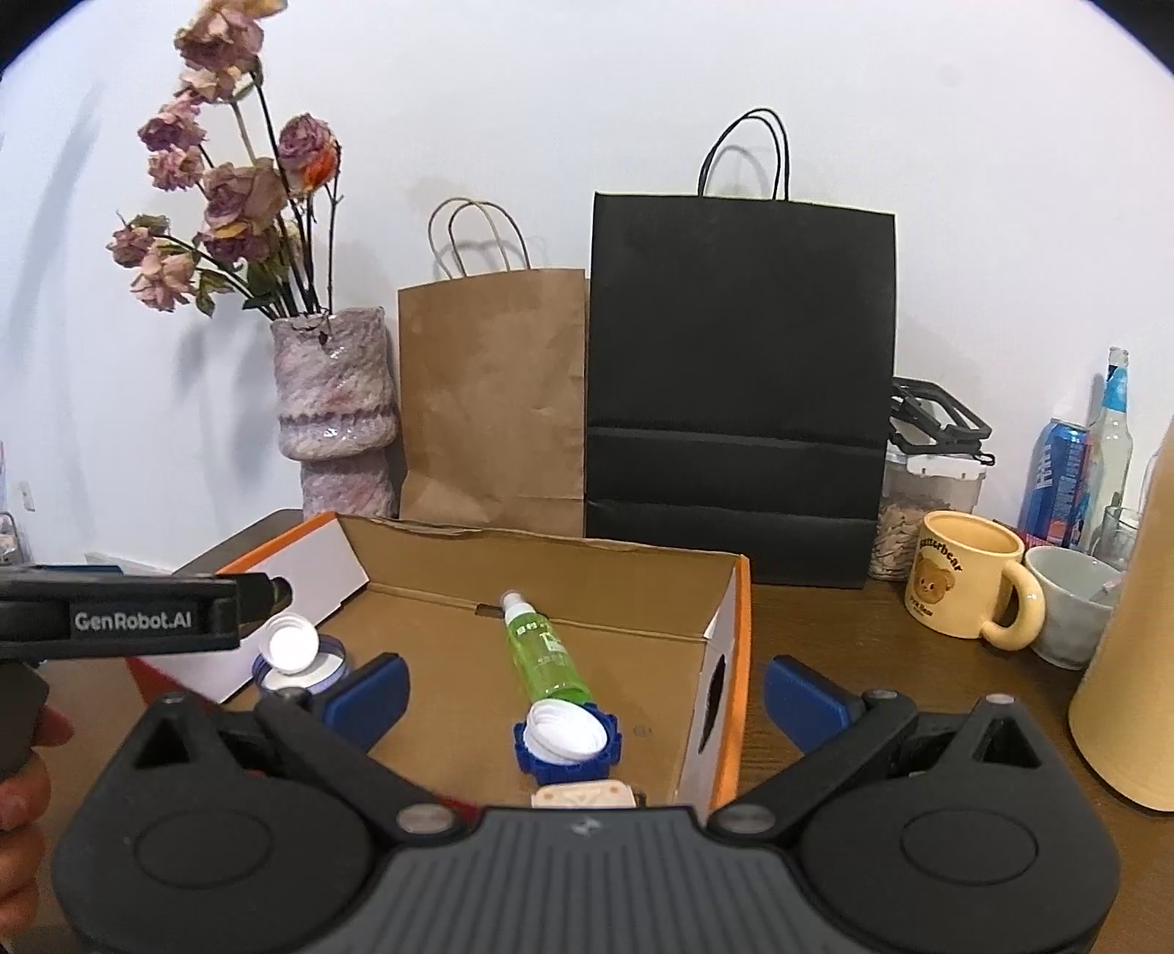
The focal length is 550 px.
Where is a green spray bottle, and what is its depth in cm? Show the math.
Position in the image: (544, 664)
Endpoints: (515, 665), (560, 640)
Apparent size = √((560 − 515)² + (665 − 640)²) = 51 px
Physical size ≈ 3.0 cm
Depth = focal length × physical size ÷ apparent size = 550 × 3.0 ÷ 51 = 32.4 cm
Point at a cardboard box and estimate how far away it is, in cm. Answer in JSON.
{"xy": [654, 627], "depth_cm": 38.0}
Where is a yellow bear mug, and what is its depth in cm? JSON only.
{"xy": [968, 568], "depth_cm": 34.2}
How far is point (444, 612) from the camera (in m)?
0.409
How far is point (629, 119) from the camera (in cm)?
43.3
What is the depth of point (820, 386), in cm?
39.8
